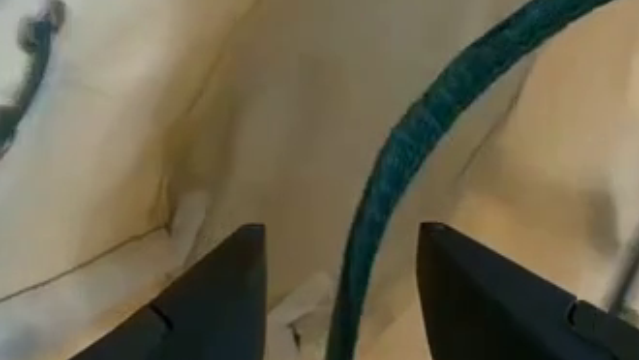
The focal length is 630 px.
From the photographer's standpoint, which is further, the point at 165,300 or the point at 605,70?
the point at 605,70

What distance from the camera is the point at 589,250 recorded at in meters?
0.216

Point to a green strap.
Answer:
(454, 95)

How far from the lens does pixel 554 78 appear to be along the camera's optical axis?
0.213 m

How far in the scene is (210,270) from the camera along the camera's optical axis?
0.284 feet

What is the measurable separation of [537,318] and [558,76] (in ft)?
0.526

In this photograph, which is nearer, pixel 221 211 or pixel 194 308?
pixel 194 308

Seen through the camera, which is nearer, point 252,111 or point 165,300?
point 165,300

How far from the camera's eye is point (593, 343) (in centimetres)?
6.6

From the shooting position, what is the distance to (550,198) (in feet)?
0.708

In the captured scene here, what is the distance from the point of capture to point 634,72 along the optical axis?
212mm

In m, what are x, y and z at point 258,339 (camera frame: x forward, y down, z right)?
(0.094, 0.023, -0.009)

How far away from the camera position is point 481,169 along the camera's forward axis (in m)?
0.217

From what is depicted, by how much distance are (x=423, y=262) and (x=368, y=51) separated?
12.6 centimetres

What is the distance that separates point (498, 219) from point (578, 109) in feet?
0.149

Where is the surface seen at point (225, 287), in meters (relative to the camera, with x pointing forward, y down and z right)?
(0.080, 0.014, -0.012)

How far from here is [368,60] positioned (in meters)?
0.214

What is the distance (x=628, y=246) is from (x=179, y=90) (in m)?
0.160
